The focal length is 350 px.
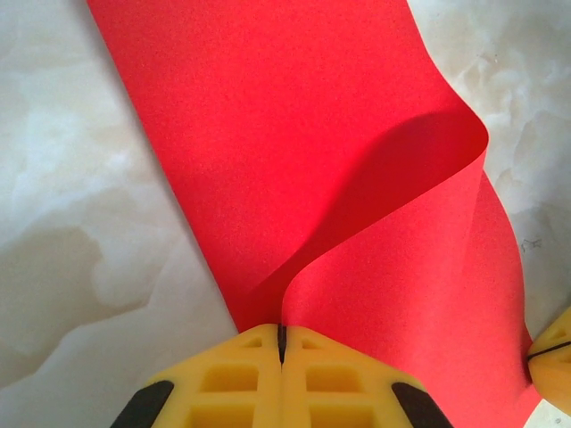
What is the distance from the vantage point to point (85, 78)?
82mm

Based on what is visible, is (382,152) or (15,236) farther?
(382,152)

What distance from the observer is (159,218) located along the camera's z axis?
0.286ft

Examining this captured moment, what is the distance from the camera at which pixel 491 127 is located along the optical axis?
0.427 feet

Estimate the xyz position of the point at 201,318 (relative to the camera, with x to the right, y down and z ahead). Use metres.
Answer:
(-0.020, 0.026, 0.090)

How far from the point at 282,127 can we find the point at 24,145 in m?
0.06

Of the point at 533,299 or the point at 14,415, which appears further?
the point at 533,299

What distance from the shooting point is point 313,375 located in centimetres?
7.1

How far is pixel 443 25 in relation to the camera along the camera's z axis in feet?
0.41

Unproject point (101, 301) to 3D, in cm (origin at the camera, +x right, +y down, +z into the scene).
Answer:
(-4.2, 2.0, 8.2)

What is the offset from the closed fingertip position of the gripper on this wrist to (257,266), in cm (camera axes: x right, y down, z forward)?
(-0.7, -2.1, 0.1)

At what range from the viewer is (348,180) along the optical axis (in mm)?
106

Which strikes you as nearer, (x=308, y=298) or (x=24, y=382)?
(x=24, y=382)

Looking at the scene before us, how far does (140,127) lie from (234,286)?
0.05 metres

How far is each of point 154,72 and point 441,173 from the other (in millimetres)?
93

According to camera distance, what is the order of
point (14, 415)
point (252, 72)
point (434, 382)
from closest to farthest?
point (14, 415)
point (252, 72)
point (434, 382)

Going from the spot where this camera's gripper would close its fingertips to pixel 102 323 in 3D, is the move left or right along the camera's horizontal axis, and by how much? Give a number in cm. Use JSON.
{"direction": "left", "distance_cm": 4.2}

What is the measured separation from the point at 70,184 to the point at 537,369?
160 mm

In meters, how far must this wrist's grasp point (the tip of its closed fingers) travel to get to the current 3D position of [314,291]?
0.02

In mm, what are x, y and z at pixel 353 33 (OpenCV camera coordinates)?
(23, -57, 108)

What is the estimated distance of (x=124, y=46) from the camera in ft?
0.28

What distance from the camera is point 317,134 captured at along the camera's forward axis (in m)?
0.10

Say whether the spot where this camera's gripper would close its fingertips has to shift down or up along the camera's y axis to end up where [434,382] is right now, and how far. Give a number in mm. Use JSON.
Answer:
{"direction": "down", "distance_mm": 21}

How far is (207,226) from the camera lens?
91 millimetres

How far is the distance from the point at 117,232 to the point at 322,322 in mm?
60

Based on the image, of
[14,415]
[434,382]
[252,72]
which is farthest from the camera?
[434,382]
